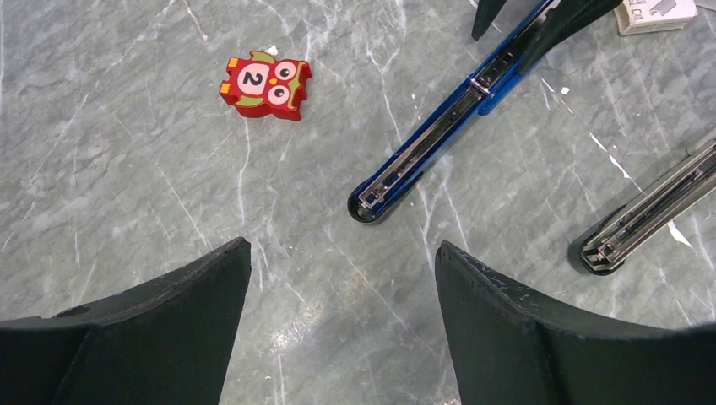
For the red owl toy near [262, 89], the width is 6.6 centimeters.
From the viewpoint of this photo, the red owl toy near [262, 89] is 30.3 centimeters away.
